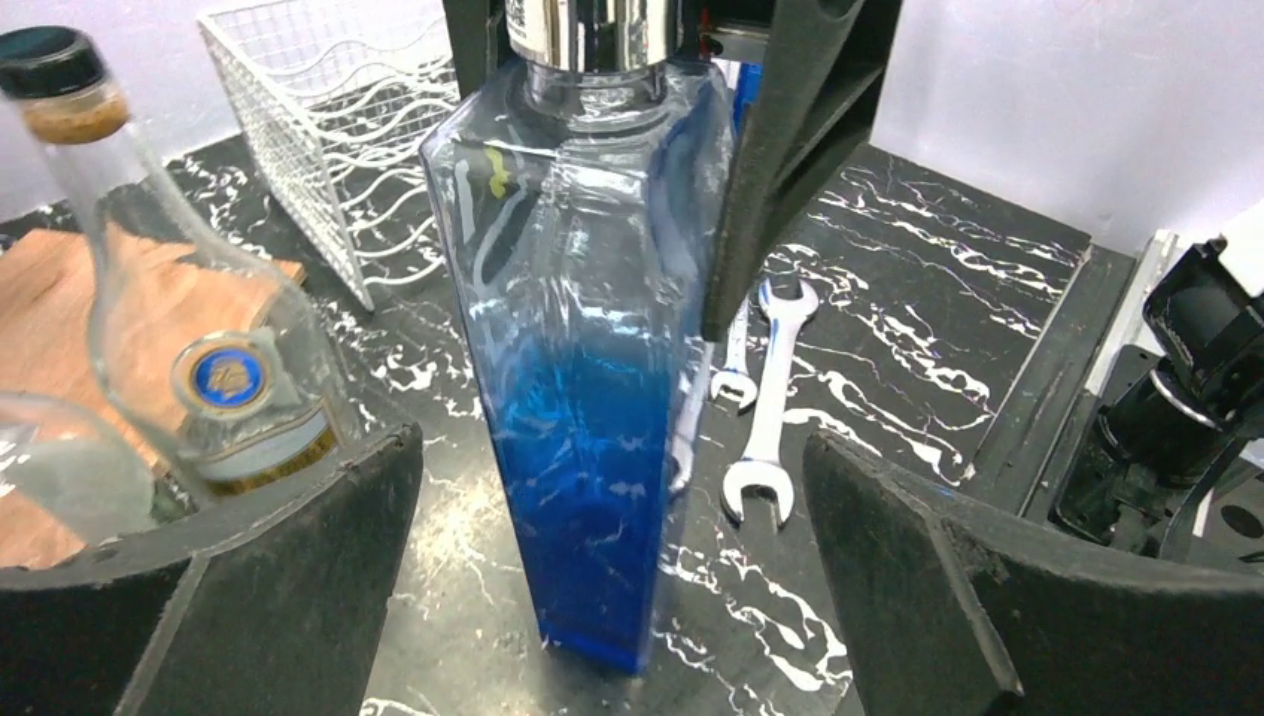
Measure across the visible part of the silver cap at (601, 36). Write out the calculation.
Actual span ~ 3.3 cm
Edges: (510, 36), (678, 36)
Span in the image = 678 - 510 = 168 px
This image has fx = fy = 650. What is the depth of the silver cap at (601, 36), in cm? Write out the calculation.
Depth = focal length * actual span / span in the image = 650 * 3.3 / 168 = 12.8 cm
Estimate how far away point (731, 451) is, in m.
0.414
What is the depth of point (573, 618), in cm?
27.7
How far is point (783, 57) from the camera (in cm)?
13.2
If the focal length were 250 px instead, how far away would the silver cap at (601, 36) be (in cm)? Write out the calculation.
Depth = focal length * actual span / span in the image = 250 * 3.3 / 168 = 4.9 cm
